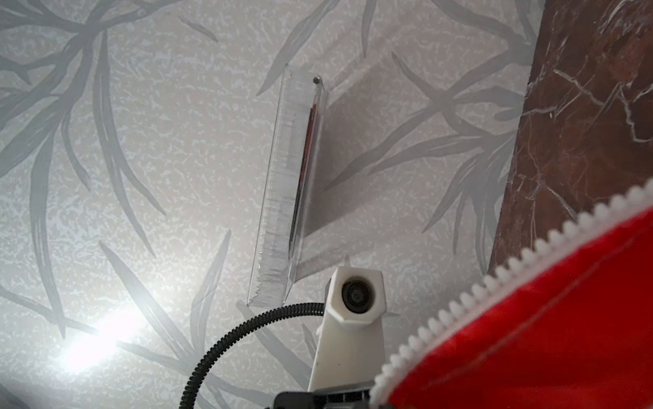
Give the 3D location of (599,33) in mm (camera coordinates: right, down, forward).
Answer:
(303, -177, 359)

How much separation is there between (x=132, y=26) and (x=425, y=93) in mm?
518

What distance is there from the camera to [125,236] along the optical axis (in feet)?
2.323

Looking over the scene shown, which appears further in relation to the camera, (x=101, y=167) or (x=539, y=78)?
(x=101, y=167)

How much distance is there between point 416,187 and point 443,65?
0.205 m

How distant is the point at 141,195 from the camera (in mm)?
695

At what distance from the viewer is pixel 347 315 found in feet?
0.714

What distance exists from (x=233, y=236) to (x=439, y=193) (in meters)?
0.392

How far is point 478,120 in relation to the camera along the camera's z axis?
60.5 centimetres

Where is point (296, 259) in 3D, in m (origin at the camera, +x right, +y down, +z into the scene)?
(-0.050, 0.094, 0.639)

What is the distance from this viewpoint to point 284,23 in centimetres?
62.9

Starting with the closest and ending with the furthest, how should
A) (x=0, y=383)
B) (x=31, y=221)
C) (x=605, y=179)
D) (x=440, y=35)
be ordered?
(x=605, y=179) → (x=440, y=35) → (x=31, y=221) → (x=0, y=383)

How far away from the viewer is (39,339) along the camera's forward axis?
0.754 m

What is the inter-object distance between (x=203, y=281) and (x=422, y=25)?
0.593m

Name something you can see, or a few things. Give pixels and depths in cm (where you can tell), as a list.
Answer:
- clear tray (284, 185)
- wallpaper (94, 346): 74.2 cm

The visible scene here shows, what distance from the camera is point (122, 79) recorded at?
0.674 meters

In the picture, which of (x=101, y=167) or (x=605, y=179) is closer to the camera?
(x=605, y=179)

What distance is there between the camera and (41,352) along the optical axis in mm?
757
